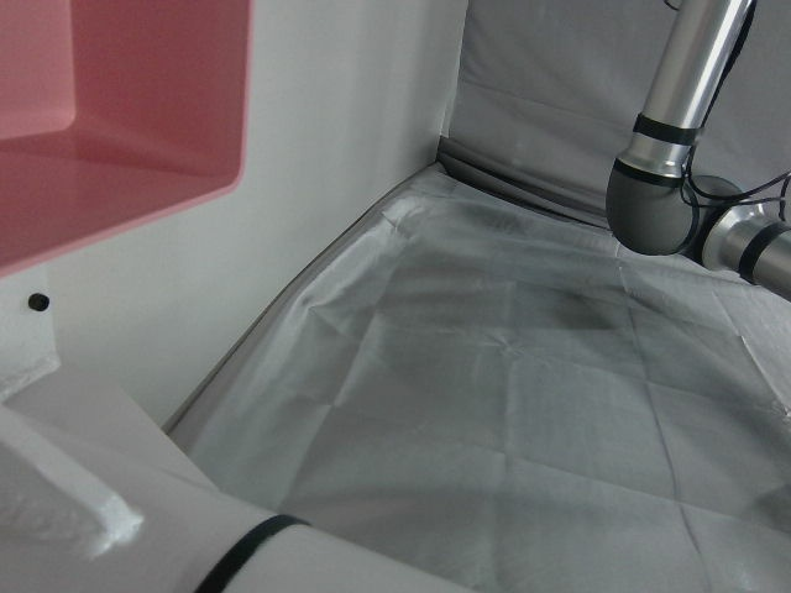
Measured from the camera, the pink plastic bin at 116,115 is 0.31 m away.
